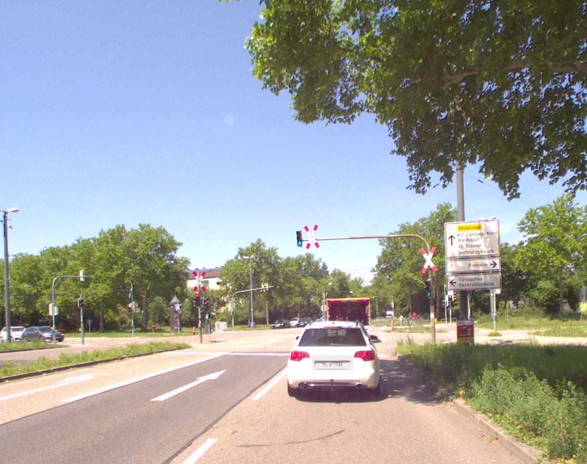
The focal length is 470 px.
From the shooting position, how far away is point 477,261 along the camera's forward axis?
17476 millimetres

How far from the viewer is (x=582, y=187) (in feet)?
31.6

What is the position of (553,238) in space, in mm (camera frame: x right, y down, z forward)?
(28649, 731, 50725)

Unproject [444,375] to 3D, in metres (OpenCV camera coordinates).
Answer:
(3.08, 2.85, 9.06)

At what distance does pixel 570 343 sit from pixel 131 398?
16298 millimetres

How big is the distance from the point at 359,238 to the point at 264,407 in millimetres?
17707

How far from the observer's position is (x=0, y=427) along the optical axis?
6.74 meters

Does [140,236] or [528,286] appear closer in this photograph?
[528,286]

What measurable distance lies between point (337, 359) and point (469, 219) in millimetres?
12211

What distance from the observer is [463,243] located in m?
17.7

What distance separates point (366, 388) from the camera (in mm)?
7958

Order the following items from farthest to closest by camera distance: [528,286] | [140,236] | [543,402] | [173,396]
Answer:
[140,236]
[528,286]
[173,396]
[543,402]

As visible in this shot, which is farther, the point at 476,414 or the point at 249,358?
the point at 249,358

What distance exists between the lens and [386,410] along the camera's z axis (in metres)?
7.10

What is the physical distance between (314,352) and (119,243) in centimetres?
6923

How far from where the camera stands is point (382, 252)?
6842 cm

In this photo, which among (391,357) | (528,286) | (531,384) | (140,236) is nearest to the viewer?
(531,384)

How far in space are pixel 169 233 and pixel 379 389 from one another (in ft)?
226

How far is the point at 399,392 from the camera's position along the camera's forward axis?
891cm

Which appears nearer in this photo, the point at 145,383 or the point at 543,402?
the point at 543,402

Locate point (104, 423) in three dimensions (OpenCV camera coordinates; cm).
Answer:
(-273, 274, 667)

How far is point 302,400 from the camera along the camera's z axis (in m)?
8.14

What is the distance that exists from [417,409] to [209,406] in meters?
3.49
